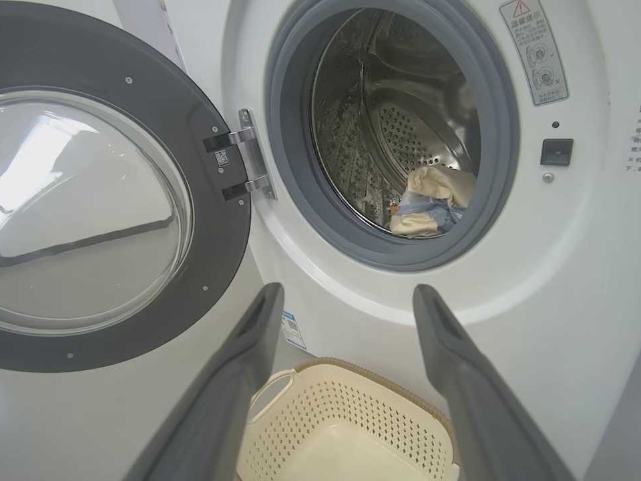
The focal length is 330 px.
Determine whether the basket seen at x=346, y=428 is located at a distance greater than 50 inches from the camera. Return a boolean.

False

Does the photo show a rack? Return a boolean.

False

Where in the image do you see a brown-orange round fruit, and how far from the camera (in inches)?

I can't answer that: there isn't a brown-orange round fruit in the photo.

